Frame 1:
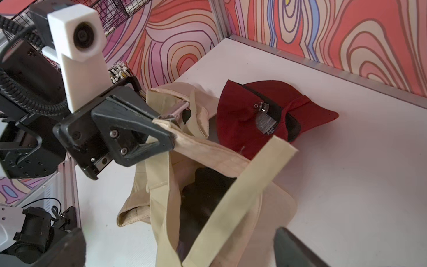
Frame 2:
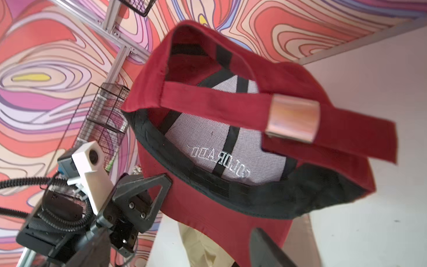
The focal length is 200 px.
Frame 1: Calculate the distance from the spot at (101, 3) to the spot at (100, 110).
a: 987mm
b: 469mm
b: 469mm
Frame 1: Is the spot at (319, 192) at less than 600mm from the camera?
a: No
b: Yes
b: Yes
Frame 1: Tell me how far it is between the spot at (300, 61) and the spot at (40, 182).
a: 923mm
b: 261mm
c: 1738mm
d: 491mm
a: 923mm
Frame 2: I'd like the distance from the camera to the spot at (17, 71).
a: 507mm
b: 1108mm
a: 507mm
